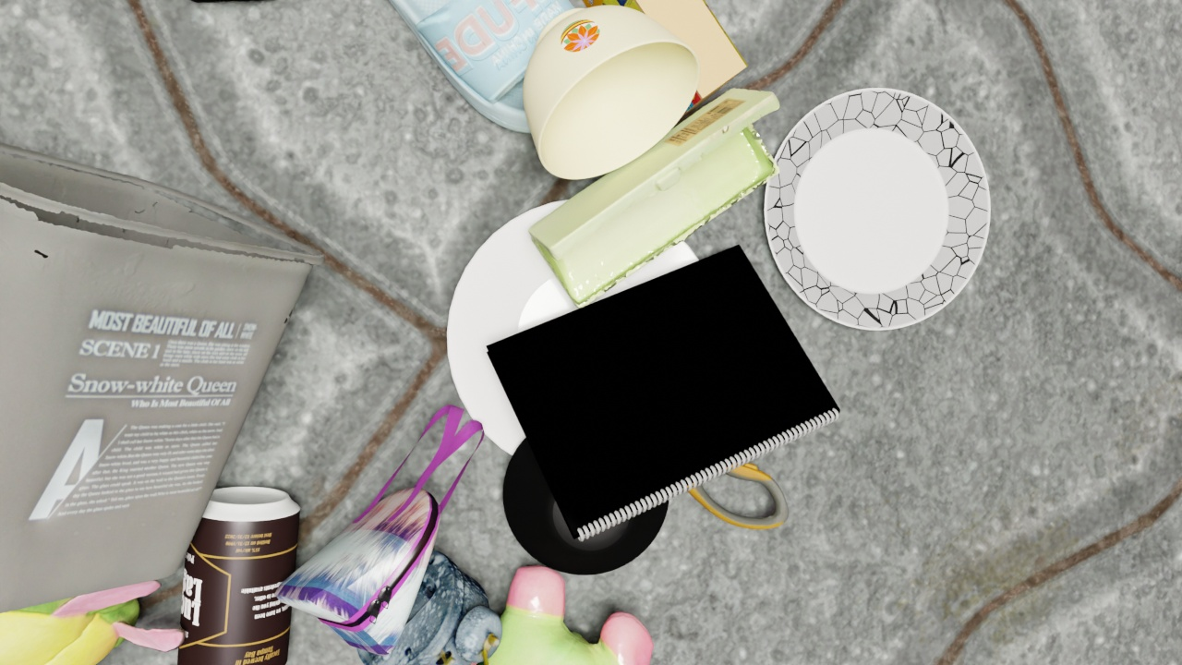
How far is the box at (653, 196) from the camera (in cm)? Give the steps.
Opposite edges: (547, 263), (778, 105)
Real size ≈ 20.2 cm
Size in the image = √((778 − 547)² + (263 − 105)²) = 280 px
Focal length ≈ 850 px
Distance = focal length × real size ÷ size in the image = 850 × 20.2 ÷ 280 = 61.3 cm
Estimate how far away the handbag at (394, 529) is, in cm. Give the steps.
Opposite edges: (461, 409), (326, 625)
Real size ≈ 17.5 cm
Size in the image = √((461 − 326)² + (625 − 409)²) = 255 px
Distance = focal length × real size ÷ size in the image = 850 × 17.5 ÷ 255 = 58.3 cm
